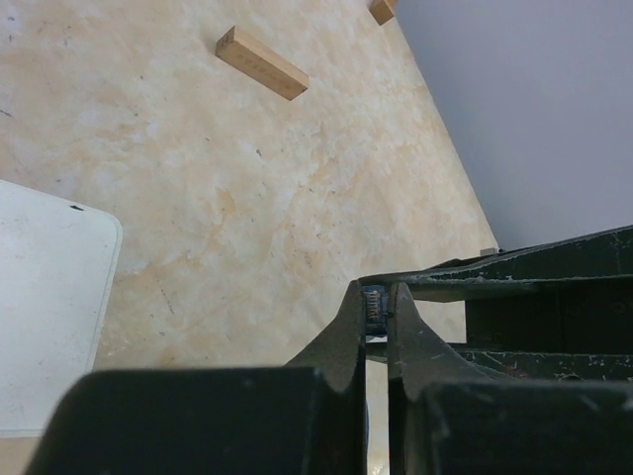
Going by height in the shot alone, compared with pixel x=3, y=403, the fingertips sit higher.
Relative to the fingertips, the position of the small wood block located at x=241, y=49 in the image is higher.
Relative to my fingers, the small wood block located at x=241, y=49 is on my left.
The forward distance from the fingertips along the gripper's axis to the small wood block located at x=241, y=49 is 239mm.
